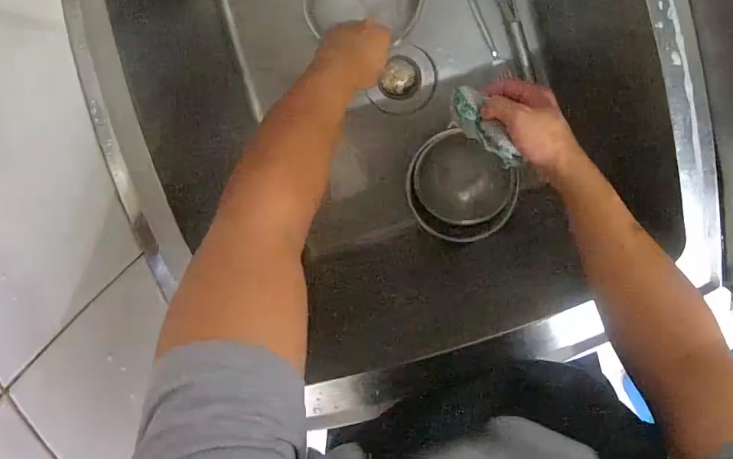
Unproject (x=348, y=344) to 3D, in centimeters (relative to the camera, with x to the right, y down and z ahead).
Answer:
(-2.7, 15.2, 60.9)

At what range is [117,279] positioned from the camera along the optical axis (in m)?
0.41

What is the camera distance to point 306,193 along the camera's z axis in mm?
391

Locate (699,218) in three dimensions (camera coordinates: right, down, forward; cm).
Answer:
(36.7, 0.4, 43.0)

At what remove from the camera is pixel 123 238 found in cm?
42.4

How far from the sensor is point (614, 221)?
0.39m

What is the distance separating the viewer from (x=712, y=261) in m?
0.45

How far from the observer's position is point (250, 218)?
344mm

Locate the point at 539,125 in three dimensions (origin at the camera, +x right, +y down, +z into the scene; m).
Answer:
(0.167, -0.098, 0.425)

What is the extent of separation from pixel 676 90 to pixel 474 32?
39.4cm

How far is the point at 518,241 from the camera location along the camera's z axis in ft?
2.17

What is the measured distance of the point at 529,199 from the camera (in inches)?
27.63

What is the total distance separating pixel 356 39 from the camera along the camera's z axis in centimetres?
49.3
